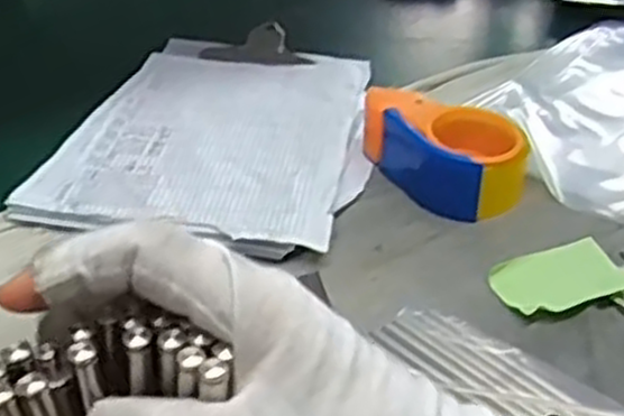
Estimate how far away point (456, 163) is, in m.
0.671
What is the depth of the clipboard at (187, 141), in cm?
74.2
